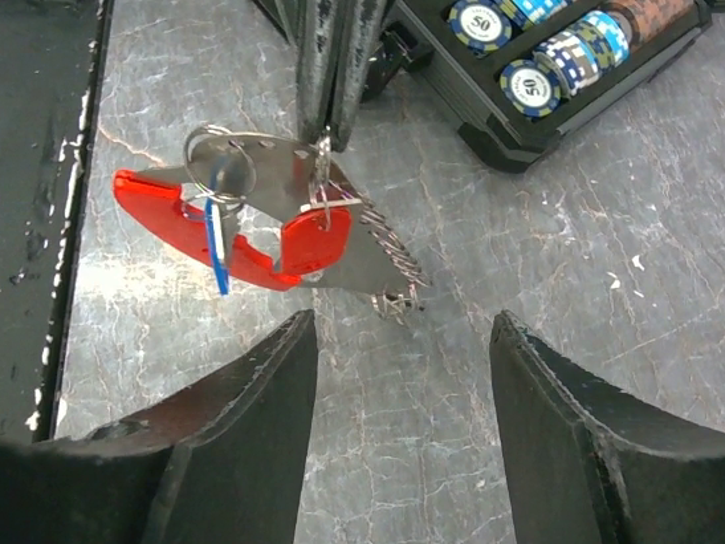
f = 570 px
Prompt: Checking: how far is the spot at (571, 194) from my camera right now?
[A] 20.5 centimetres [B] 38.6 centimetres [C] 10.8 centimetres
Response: B

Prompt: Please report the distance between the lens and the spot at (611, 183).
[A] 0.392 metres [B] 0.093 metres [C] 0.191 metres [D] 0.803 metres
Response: A

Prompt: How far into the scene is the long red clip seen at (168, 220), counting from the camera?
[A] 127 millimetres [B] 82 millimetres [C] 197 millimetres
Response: C

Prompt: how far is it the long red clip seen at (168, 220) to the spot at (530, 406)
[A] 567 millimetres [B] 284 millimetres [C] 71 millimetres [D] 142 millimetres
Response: D

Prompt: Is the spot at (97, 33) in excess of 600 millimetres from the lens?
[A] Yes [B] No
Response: B

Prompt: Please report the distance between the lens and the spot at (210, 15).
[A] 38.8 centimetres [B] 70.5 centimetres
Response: A

